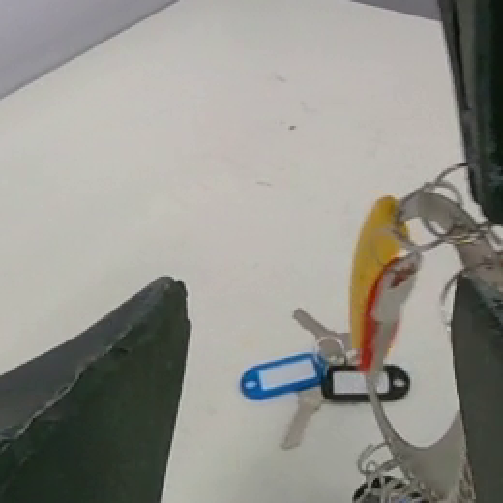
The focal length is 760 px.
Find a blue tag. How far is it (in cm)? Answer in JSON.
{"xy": [289, 376], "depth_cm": 41.7}
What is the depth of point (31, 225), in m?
0.536
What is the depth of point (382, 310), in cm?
26.0
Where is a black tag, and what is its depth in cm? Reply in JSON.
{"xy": [345, 385], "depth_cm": 40.7}
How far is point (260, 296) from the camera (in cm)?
46.9
